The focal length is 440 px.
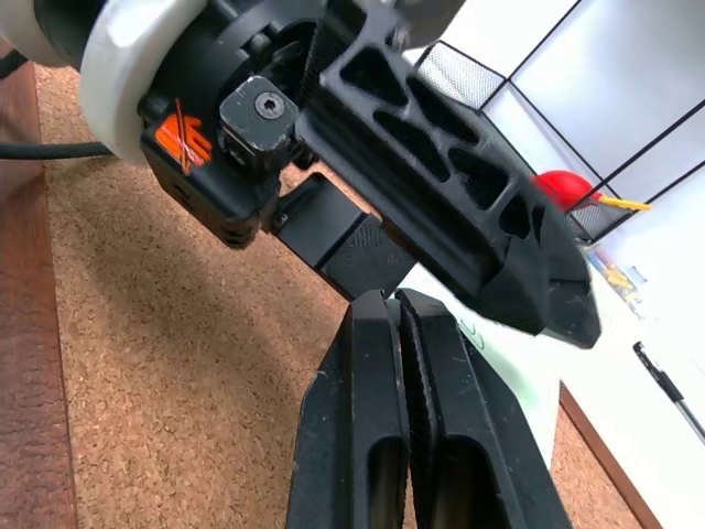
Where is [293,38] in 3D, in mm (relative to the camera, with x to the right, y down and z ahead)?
(-12, -51, 96)

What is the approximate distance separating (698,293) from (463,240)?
23.43 inches

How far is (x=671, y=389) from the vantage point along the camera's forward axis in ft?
1.35

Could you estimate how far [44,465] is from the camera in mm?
107

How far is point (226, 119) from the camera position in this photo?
0.280ft

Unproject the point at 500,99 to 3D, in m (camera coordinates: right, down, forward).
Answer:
(0.243, -0.264, 0.681)

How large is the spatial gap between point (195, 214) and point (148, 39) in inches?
1.58

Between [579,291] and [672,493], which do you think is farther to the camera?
[672,493]

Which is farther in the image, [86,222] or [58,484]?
[86,222]

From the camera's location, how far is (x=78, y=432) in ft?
0.38

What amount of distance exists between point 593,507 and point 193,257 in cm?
23.4

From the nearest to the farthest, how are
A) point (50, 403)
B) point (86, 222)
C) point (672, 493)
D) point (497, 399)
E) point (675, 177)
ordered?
point (497, 399) → point (50, 403) → point (86, 222) → point (672, 493) → point (675, 177)

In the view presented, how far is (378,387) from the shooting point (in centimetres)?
6.4

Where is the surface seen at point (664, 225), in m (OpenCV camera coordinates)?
(0.398, -0.051, 0.536)

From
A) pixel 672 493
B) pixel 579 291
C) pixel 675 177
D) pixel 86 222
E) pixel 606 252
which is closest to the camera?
pixel 579 291

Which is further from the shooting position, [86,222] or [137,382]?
[86,222]

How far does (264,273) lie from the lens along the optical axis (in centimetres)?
19.1

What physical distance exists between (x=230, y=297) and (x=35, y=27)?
10.3 cm

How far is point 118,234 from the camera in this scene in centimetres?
16.1

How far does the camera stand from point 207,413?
138 millimetres

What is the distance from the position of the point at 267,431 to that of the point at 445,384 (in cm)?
9.9

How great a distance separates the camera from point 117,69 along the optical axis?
0.09 meters

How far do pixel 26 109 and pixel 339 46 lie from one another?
15.6cm
